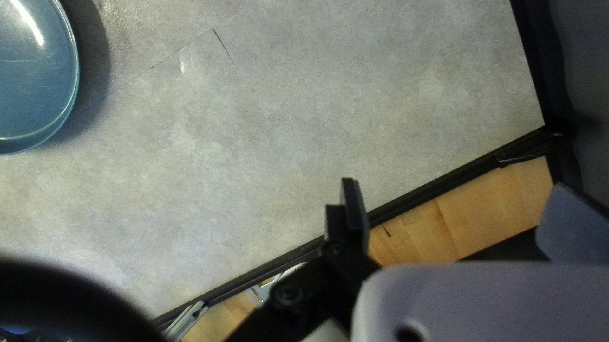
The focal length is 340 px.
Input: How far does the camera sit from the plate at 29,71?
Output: 15.0 inches
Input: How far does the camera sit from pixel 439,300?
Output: 2.7 inches
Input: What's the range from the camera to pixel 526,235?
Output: 19.3 inches
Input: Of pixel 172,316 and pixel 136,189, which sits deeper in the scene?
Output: pixel 172,316
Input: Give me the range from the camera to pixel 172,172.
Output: 17.1 inches
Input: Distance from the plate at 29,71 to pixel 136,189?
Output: 6.9 inches
